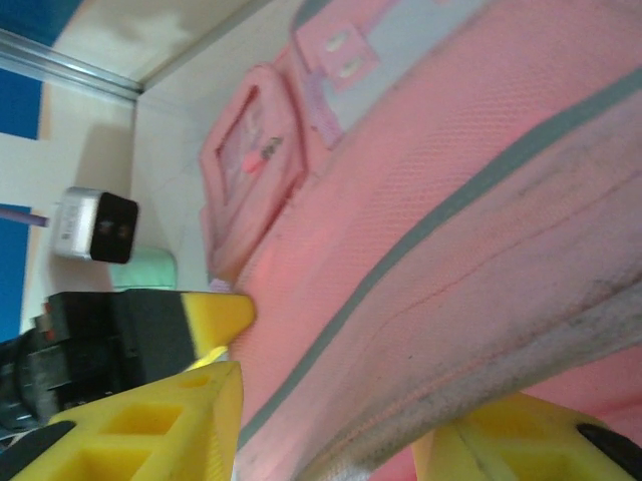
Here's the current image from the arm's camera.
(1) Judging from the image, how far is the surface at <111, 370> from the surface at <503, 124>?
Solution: about 0.222 m
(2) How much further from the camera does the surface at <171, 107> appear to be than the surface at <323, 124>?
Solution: about 0.376 m
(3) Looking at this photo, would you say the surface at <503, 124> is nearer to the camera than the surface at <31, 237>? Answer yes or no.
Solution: yes
